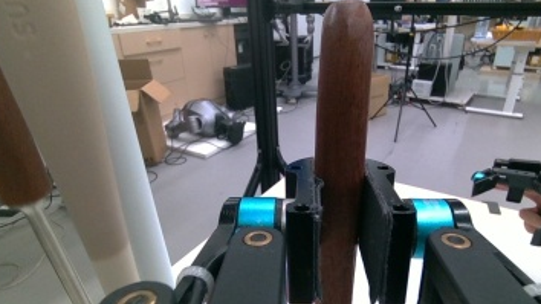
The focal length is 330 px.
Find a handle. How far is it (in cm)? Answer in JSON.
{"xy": [350, 126], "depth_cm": 9.1}
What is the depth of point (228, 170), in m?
2.20
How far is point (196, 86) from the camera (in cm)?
314.0
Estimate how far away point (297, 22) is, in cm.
368.8
